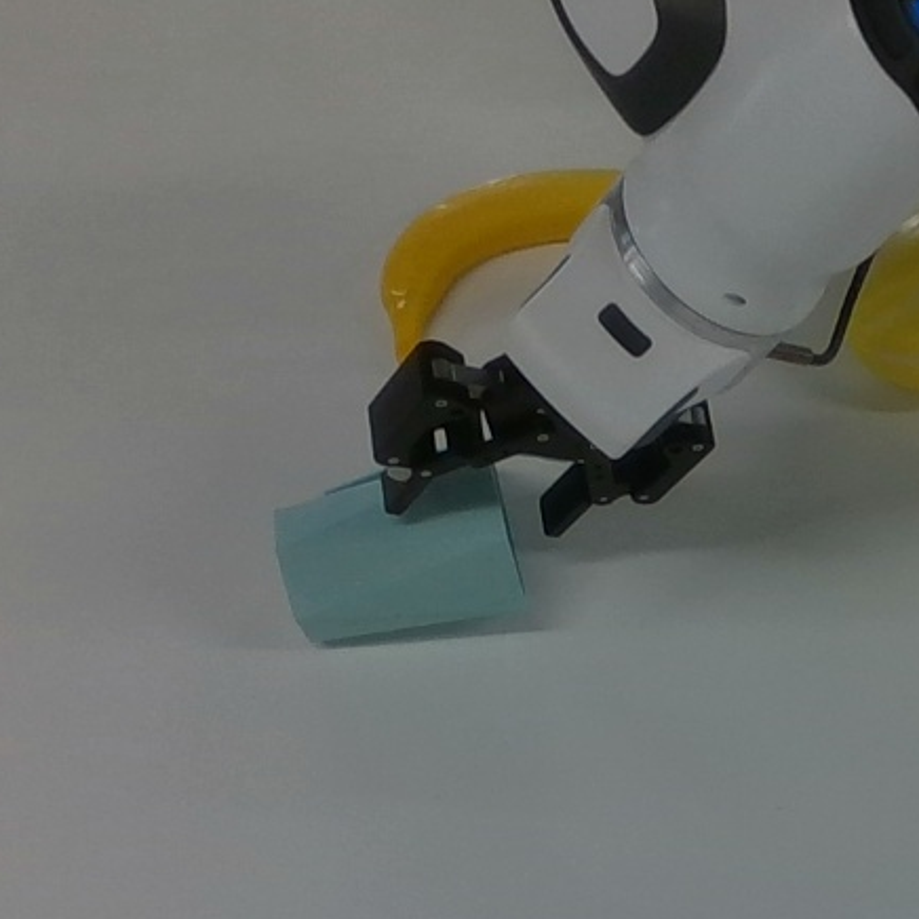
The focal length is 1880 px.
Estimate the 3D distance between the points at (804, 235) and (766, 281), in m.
0.032
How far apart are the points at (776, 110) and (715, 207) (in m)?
0.046
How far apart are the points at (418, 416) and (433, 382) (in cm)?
1.8
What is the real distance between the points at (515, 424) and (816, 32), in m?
0.247
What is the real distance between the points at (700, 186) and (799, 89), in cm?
5.7
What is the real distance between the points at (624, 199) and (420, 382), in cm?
13.0
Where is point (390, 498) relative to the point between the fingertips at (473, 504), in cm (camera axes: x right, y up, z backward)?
-3.3, 0.0, 3.2
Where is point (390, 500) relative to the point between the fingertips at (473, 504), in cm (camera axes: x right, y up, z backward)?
-3.3, -0.1, 3.2
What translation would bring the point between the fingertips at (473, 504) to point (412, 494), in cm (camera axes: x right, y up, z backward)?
-2.2, 0.1, 4.2
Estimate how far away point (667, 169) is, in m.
0.669
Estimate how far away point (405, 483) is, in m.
0.834
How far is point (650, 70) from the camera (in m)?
0.648
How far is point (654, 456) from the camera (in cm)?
85.3
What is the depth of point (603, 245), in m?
0.690
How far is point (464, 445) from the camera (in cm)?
80.2
